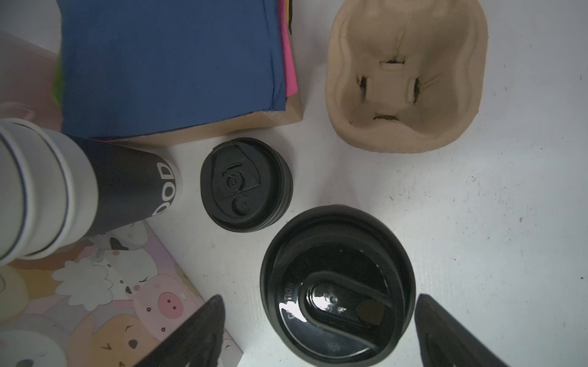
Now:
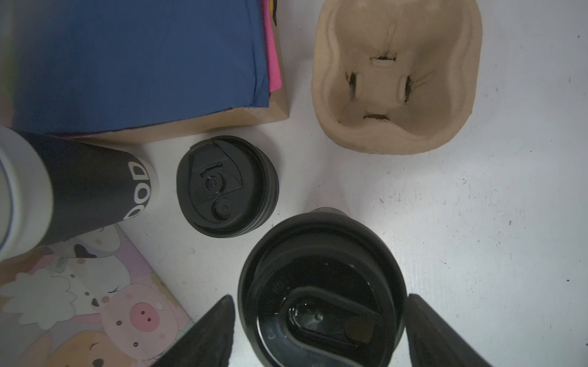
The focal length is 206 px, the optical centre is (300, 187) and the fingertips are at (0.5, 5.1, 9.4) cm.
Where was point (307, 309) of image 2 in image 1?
[323, 292]
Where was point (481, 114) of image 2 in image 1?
[489, 113]
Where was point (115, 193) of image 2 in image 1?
[145, 191]
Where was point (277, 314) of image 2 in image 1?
[296, 296]
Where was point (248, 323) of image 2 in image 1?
[270, 304]
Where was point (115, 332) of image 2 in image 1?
[146, 317]
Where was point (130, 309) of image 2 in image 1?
[158, 298]
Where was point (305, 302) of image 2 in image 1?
[321, 286]
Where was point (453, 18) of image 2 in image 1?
[459, 23]
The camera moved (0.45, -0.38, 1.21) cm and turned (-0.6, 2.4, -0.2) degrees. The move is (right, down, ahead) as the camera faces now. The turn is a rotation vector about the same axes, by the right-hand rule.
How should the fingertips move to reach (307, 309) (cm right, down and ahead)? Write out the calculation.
Match in image 1: (323, 292)
Lens distortion: small
Without the rotation = (323, 292) rotated by (0.6, -2.4, 0.2) degrees = (314, 289)
Shift in y = 289 − 309 = -20 px
Pixels from centre = 289 − 187 = 102 px
Depth = (focal length × move down − pixels from centre × move ahead) / shift = (206 × (-0.38) − 102 × 1.21) / (-20) = (-78.28 − 123.42) / (-20) = -201.7 / (-20) = 10.1 cm
Right of the camera ≈ 0.3 cm
Down from the camera ≈ 5.6 cm
From the fingertips = (right, down, depth) − fingertips = (0.3, 5.6, 10.1) − (0.5, 5.1, 9.4) = (-0.2, 0.5, 0.7) cm
Between the fingers? yes
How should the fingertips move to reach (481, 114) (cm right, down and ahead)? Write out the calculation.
Match in image 1: (489, 113)
Lens distortion: small
Without the rotation = (489, 113) rotated by (0.6, -2.4, 0.2) degrees = (475, 114)
Shift in x = 475 − 481 = -6 px, too small to triangulate
Estimated depth ≈ 19.4 cm
Right of the camera ≈ 17.0 cm
Down from the camera ≈ -6.4 cm
From the fingertips = (right, down, depth) − fingertips = (17.0, -6.4, 19.4) − (0.5, 5.1, 9.4) = (16.5, -11.5, 10.0) cm
Between the fingers? no
